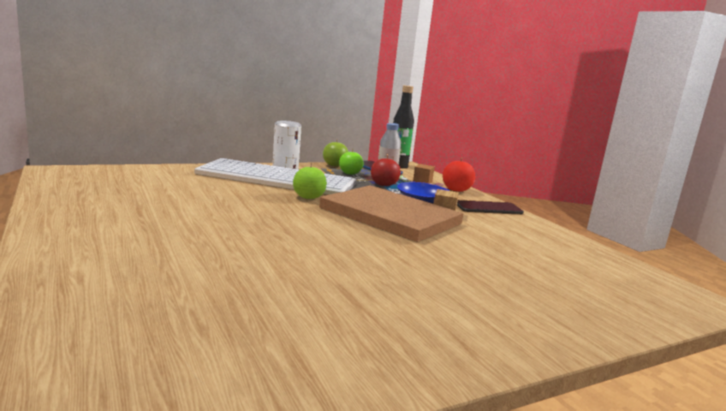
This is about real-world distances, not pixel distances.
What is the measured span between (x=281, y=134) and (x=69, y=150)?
626 millimetres

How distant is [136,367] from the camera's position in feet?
1.725

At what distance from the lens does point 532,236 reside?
1048 millimetres

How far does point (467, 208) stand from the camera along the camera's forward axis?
3.818ft

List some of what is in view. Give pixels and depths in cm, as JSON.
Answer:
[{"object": "box", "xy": [392, 212], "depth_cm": 102.1}, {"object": "bottle", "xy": [405, 125], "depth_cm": 148.1}, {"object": "cube", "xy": [423, 174], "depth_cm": 135.5}, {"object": "keyboard", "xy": [267, 175], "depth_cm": 122.4}]

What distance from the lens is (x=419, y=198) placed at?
115.8cm

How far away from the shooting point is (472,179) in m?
1.298

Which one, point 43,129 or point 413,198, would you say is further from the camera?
point 43,129

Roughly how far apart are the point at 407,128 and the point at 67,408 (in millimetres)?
1163

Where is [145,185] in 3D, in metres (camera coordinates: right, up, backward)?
(-0.459, 0.042, -1.112)

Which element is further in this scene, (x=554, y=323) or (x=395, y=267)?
(x=395, y=267)

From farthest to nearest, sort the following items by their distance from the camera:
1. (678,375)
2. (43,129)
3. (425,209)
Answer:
(678,375), (43,129), (425,209)

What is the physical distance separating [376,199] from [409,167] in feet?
1.540

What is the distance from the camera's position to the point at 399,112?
148.4 cm

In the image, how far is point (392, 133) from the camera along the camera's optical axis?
4.344ft

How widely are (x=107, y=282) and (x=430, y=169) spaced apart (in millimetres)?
853

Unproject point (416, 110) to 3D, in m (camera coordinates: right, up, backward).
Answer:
(0.263, 0.464, -2.594)

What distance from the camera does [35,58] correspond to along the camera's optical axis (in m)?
1.358
